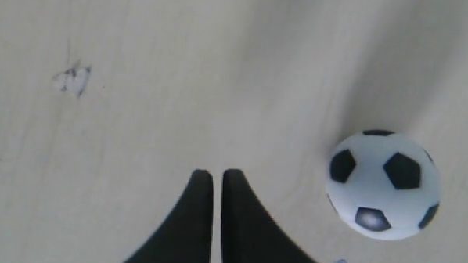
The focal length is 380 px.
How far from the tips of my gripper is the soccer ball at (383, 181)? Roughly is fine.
2 inches.
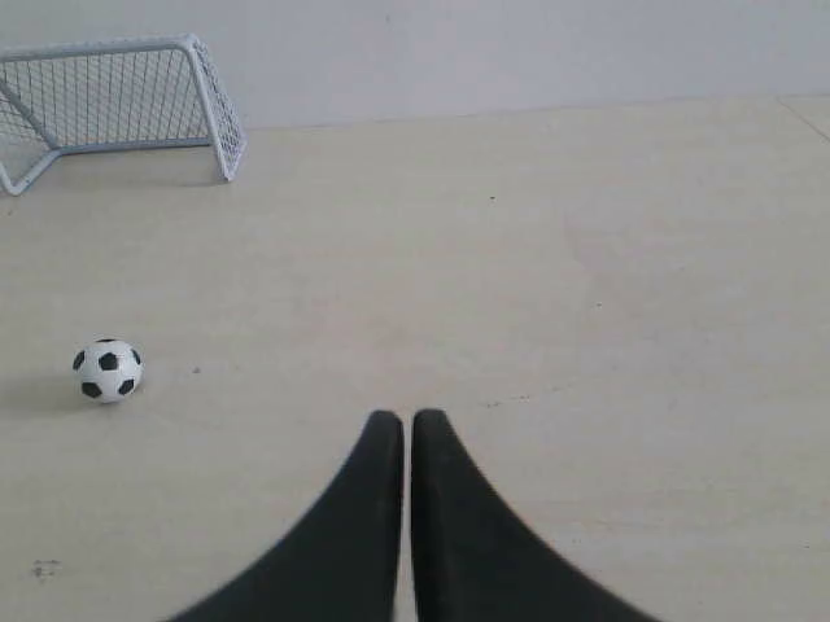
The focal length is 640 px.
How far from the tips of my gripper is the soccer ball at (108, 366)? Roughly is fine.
11 inches.
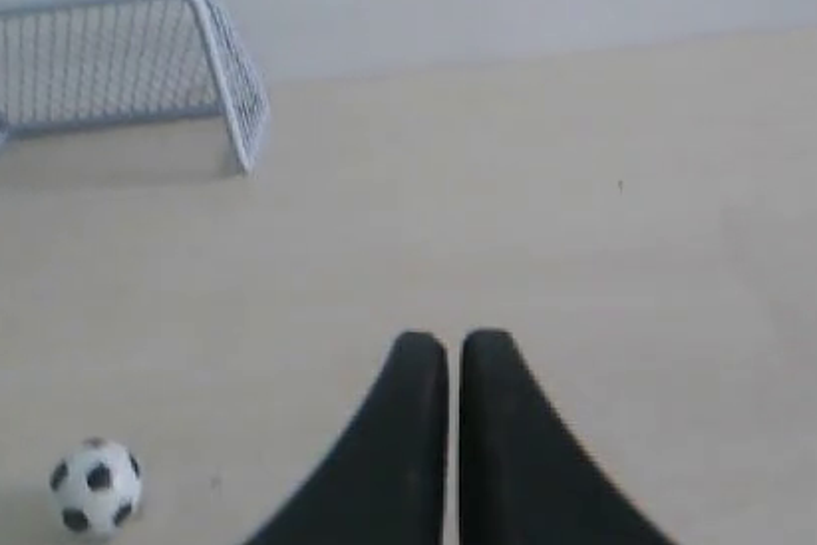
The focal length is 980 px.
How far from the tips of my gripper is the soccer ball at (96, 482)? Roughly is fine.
12 inches.
